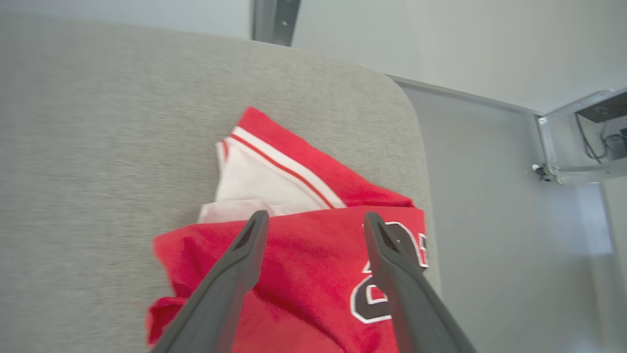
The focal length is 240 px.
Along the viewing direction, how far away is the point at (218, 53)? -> 9.8 inches
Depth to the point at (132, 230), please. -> 7.0 inches
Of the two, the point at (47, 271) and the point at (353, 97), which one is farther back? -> the point at (353, 97)
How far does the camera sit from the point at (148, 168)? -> 7.6 inches
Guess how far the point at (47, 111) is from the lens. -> 7.2 inches
